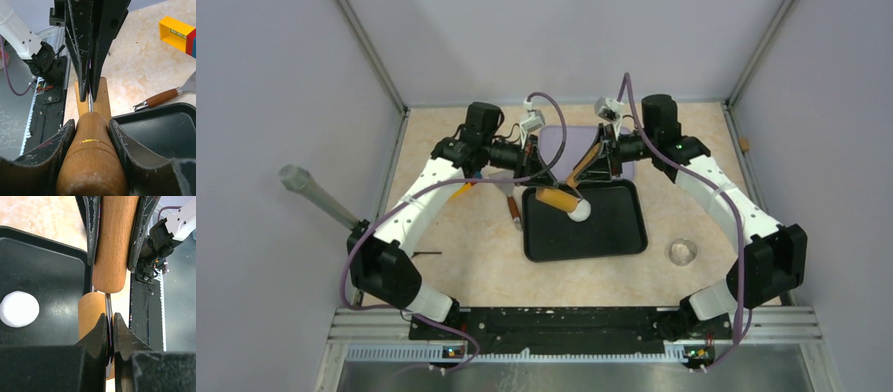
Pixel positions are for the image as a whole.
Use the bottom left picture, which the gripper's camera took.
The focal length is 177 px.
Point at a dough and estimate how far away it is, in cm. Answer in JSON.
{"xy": [18, 309], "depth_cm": 33.0}
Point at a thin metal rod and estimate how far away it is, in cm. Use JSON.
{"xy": [107, 303], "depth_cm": 14.6}
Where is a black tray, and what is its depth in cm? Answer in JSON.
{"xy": [38, 257], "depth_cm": 42.1}
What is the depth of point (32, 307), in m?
0.346
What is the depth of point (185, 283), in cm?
67.8
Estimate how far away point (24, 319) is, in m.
0.334
